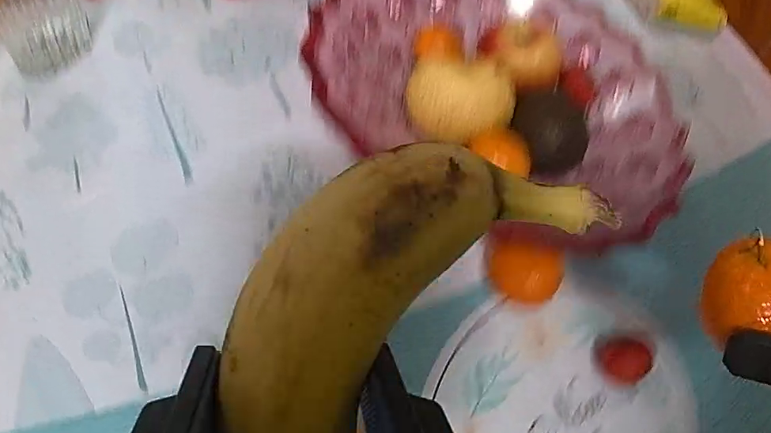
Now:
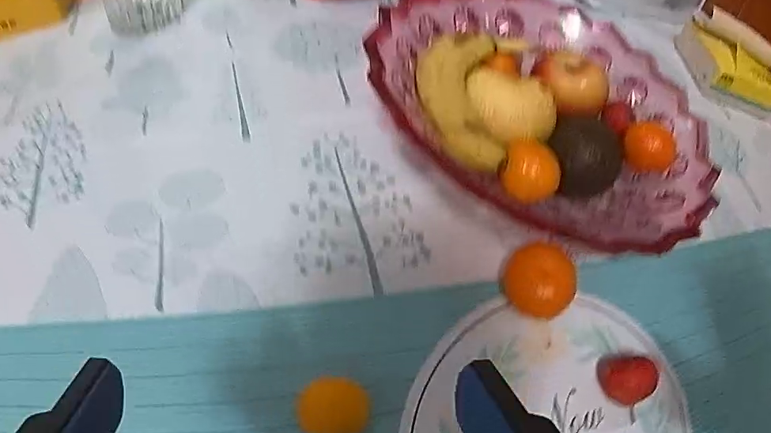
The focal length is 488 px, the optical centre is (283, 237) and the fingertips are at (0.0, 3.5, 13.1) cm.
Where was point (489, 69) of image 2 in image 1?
[435, 56]
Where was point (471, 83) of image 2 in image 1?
[422, 79]
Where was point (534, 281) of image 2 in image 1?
[520, 272]
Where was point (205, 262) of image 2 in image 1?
[179, 331]
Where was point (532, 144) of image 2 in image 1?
[497, 134]
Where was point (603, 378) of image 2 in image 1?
[601, 360]
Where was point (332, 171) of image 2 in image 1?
[289, 200]
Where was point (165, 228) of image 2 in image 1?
[128, 300]
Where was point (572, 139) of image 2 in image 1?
[537, 122]
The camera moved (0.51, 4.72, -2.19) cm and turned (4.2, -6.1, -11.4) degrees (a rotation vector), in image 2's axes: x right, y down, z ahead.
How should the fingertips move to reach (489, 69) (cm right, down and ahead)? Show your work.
Same point in image 1: (435, 56)
Lens distortion: too large to triangulate
Depth ≈ 29.9 cm
Right of the camera ≈ 14.2 cm
Down from the camera ≈ -11.6 cm
Offset = (right, down, depth) − fingertips = (14.2, -11.6, 29.9) − (0.0, 3.5, 13.1) = (14.2, -15.1, 16.8) cm
Is that point where the fingertips would close? no
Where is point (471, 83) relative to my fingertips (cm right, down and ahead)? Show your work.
Same point in image 1: (422, 79)
Lens distortion: too large to triangulate
Depth ≈ 29.9 cm
Right of the camera ≈ 12.7 cm
Down from the camera ≈ -10.4 cm
Offset = (right, down, depth) − fingertips = (12.7, -10.4, 29.9) − (0.0, 3.5, 13.1) = (12.7, -13.9, 16.8) cm
Is that point where the fingertips would close? no
